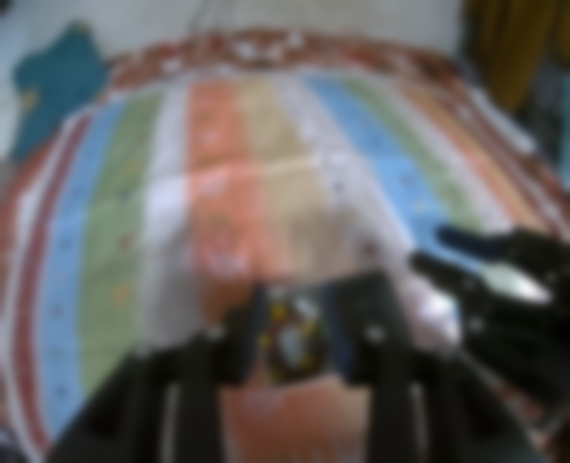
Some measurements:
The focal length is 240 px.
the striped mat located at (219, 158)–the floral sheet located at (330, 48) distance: 708 millimetres
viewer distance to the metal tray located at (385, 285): 229 millimetres
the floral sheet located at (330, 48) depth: 710 millimetres
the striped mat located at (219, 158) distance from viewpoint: 386 millimetres
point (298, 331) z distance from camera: 248 millimetres
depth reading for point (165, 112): 451 millimetres
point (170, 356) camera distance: 67 millimetres
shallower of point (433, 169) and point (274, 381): point (274, 381)
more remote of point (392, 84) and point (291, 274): point (392, 84)
